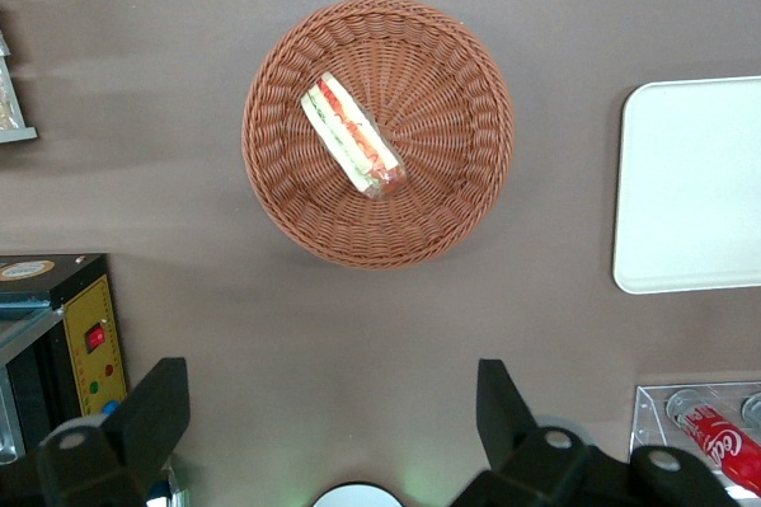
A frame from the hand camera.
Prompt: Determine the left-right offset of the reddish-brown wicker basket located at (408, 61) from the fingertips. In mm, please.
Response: 54 mm to the right, more or less.

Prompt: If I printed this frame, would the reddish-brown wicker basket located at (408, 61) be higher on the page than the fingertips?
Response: Yes.

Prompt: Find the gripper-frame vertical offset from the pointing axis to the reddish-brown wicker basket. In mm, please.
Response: Looks like 150 mm up.

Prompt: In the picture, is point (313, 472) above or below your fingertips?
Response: In the picture, point (313, 472) is below the fingertips.

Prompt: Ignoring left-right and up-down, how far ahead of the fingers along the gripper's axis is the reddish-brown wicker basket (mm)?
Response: 420 mm.

